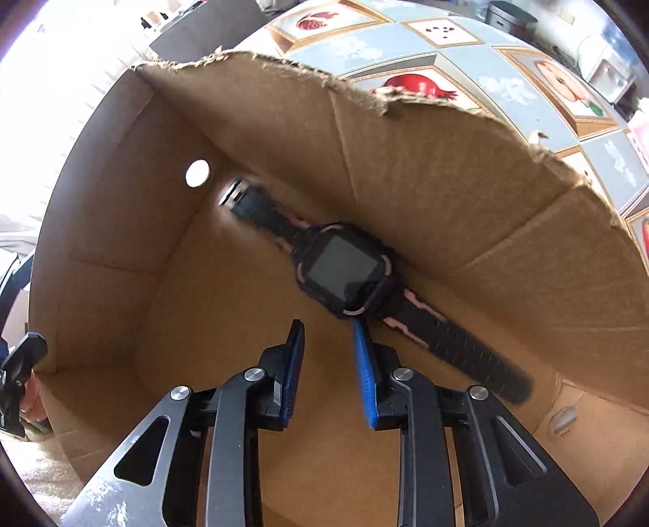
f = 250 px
By my estimate, the spot at pixel (125,194) is 0.098 m from the camera.
The estimated depth of the spot at pixel (198,295) from the camera is 0.131 m.
In the real scene, the spot at pixel (211,216) and the spot at pixel (125,304) are separated by 0.085 m, point to point.
The spot at pixel (125,304) lies at roughly 0.123 m from the camera.
From the viewpoint of this photo, the spot at pixel (403,333) is 0.107 m away.
Of the pair the spot at pixel (178,363) and the spot at pixel (291,346), the one farther out is the spot at pixel (178,363).
The scene depth at the spot at pixel (211,216) is 0.138 m.
